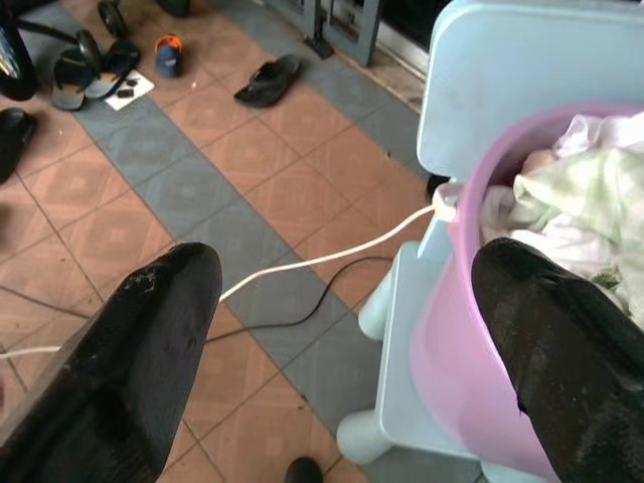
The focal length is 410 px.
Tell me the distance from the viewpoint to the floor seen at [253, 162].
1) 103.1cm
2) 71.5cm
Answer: 1) 103.1cm
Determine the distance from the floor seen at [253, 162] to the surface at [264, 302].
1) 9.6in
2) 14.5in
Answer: 2) 14.5in
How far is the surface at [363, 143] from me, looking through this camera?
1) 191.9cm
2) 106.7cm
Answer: 2) 106.7cm
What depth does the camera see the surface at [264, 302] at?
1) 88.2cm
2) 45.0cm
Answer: 1) 88.2cm
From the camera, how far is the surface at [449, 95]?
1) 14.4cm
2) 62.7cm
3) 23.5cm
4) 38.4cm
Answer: 4) 38.4cm
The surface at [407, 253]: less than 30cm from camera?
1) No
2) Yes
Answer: 1) No
